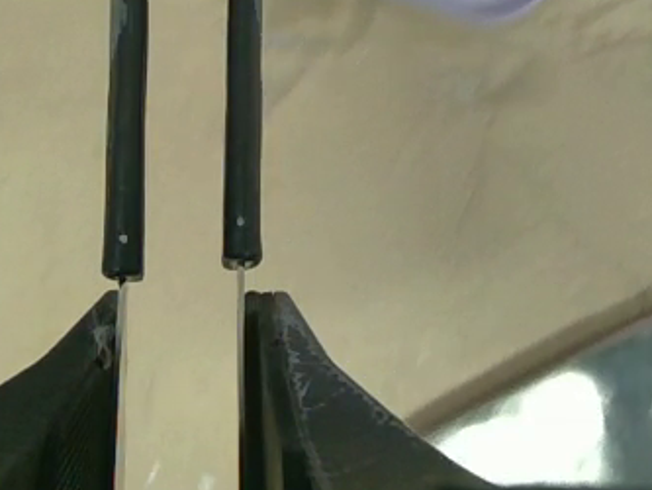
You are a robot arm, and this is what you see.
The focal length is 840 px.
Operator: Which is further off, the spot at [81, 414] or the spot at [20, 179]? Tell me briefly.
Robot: The spot at [20, 179] is farther.
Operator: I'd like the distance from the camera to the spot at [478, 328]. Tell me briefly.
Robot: That's 13.9 inches.
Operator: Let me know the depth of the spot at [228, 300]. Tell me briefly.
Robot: It's about 12.8 inches away.
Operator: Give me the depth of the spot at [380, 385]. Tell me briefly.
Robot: It's 13.6 inches away.
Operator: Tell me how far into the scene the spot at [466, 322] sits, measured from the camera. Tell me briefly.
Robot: 13.8 inches from the camera.
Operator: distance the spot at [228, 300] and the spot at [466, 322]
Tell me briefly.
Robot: Just about 3.9 inches.
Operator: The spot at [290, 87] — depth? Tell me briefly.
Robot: Its depth is about 12.6 inches.
